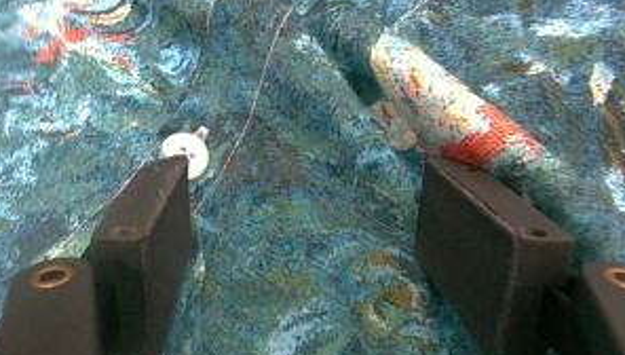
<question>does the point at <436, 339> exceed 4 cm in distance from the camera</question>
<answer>Yes</answer>
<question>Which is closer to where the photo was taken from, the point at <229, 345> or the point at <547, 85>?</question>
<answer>The point at <229, 345></answer>
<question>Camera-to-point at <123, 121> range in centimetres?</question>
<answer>12.6 cm</answer>
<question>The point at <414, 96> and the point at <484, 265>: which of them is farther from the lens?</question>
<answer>The point at <414, 96></answer>
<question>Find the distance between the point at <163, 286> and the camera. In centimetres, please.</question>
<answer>7.5 cm</answer>
